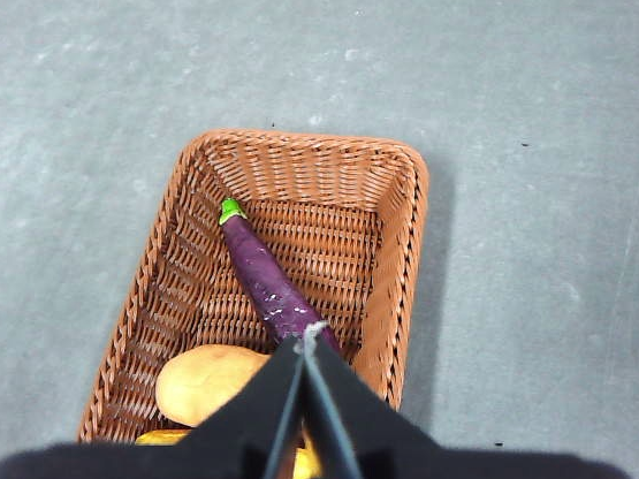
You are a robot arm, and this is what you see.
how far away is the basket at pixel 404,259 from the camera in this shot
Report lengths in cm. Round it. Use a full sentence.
In this image, the depth of the basket at pixel 404,259 is roughly 35 cm.
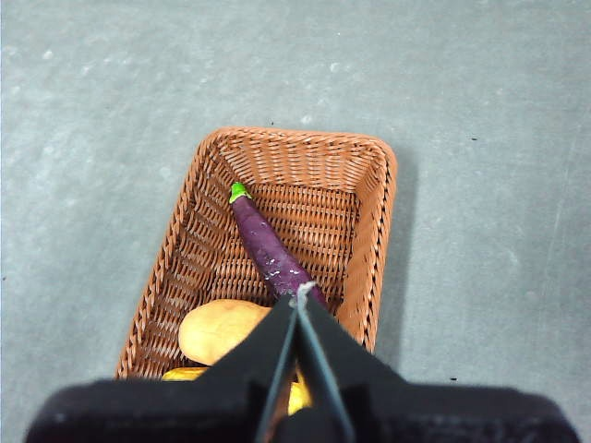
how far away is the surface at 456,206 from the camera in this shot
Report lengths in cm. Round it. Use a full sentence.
In this image, the depth of the surface at 456,206 is roughly 41 cm.
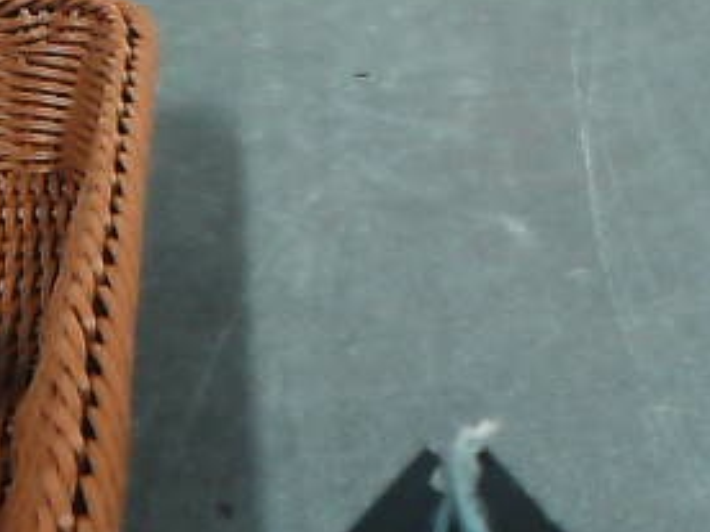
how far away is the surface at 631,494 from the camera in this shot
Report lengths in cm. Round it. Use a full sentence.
In this image, the depth of the surface at 631,494 is roughly 28 cm.
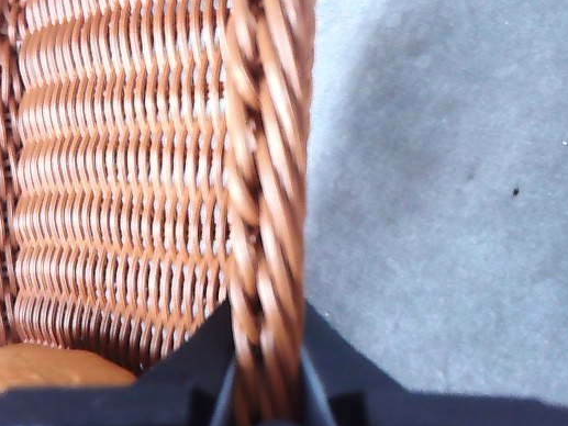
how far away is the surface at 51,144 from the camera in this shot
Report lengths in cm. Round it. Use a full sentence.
In this image, the depth of the surface at 51,144 is roughly 21 cm.
